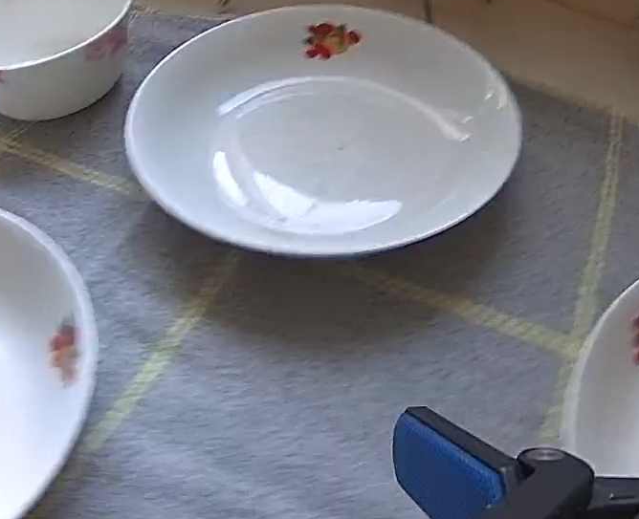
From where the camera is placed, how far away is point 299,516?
22.9cm

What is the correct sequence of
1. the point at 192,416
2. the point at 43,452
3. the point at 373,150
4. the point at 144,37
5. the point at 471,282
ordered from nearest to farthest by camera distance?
the point at 43,452 → the point at 192,416 → the point at 471,282 → the point at 373,150 → the point at 144,37

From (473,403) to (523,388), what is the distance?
22 mm

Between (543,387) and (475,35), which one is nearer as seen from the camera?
(543,387)

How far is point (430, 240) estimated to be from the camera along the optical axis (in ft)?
1.011

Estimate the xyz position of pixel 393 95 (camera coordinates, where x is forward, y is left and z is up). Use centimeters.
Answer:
(36.6, -4.1, 8.5)

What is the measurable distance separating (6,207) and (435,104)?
0.221 meters

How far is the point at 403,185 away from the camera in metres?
0.323

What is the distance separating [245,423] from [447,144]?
16.8cm

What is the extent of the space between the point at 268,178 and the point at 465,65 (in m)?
0.118

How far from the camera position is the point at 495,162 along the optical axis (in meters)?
0.303

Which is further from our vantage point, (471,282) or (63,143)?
(63,143)

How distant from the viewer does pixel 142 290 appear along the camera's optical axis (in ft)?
0.955

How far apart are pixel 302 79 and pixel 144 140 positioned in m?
0.105

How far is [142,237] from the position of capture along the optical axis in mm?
310

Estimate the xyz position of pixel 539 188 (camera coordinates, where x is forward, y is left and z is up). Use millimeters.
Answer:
(330, -107, 33)

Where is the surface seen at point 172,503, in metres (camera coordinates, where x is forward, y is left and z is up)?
(0.230, 0.048, -0.084)

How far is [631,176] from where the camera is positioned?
0.337 m

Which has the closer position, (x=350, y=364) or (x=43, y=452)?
(x=43, y=452)

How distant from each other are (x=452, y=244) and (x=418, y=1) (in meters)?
0.208

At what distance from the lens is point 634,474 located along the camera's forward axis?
0.767ft

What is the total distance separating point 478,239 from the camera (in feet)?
1.016

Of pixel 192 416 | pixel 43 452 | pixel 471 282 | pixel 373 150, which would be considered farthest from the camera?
pixel 373 150
